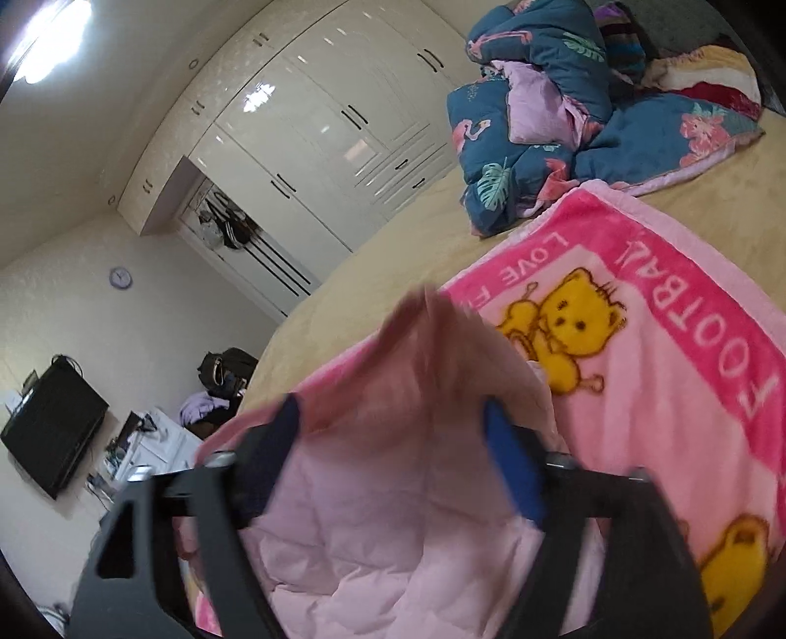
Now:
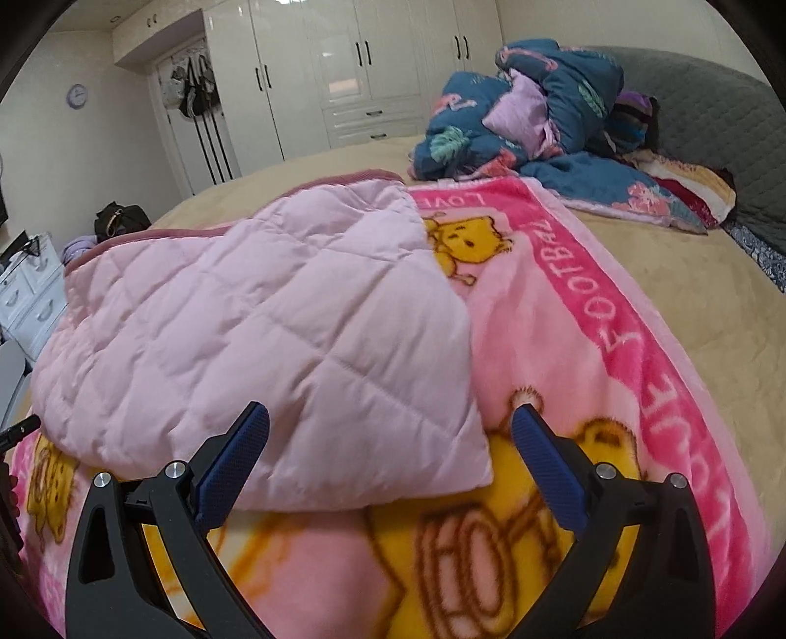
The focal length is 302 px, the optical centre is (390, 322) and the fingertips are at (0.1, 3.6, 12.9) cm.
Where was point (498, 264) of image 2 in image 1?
[620, 351]
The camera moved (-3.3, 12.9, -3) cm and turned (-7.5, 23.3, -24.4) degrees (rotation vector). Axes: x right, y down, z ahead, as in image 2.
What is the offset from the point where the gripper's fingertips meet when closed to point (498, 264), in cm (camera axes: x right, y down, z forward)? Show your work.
In image 1: (620, 351)
Lens distortion: too large to triangulate
Depth by eye ≈ 33.3 cm
Right of the camera ≈ 12.6 cm
Down from the camera ≈ -6.9 cm
Offset = (right, down, depth) - fingertips = (12.6, -6.9, 33.3) - (0.1, 3.6, 12.9) = (12.5, -10.5, 20.4) cm
Is that point where the fingertips would close? no
